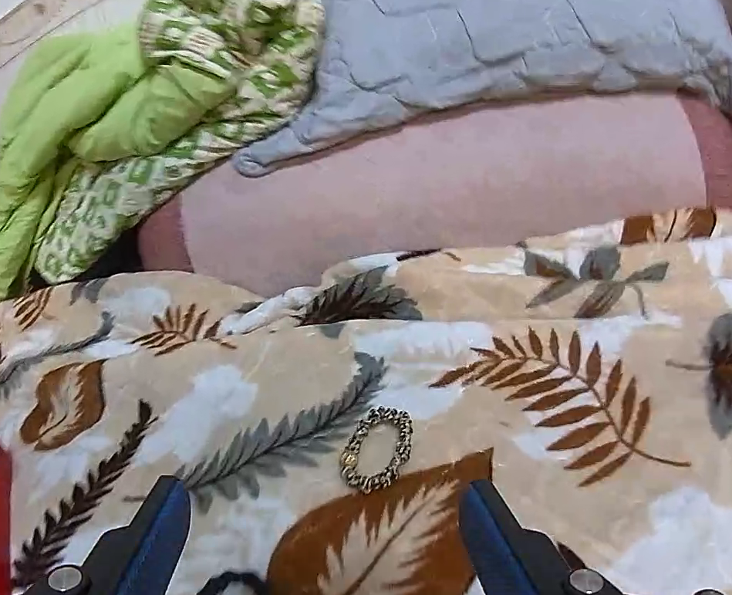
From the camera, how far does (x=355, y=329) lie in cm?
43.4

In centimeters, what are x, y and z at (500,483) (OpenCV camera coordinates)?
(8.9, 11.7, 28.1)

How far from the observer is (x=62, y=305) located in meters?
0.576

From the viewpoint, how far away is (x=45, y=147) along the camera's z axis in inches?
20.88

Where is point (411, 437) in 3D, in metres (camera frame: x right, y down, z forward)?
(0.033, 0.099, 0.326)

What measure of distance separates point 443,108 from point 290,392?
1.091ft

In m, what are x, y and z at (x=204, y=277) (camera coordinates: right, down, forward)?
(-0.185, -0.026, 0.527)

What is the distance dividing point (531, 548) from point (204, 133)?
0.534m

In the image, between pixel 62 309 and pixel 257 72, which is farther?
pixel 62 309

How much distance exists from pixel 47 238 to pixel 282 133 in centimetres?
42.1

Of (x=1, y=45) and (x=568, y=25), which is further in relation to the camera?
(x=1, y=45)

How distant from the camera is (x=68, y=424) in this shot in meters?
0.421

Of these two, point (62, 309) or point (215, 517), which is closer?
point (215, 517)

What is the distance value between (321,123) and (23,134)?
458mm

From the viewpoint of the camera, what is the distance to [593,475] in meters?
0.266

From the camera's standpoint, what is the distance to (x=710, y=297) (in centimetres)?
36.9

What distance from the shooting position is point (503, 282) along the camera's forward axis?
0.423m

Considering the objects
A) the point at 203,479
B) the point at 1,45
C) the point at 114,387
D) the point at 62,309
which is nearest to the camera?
the point at 203,479

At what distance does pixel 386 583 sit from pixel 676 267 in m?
0.406

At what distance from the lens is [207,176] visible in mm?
531

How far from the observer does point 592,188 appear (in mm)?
469

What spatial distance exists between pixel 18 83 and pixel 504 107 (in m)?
0.777

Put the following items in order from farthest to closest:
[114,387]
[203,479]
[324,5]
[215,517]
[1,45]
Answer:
[1,45] → [324,5] → [114,387] → [203,479] → [215,517]
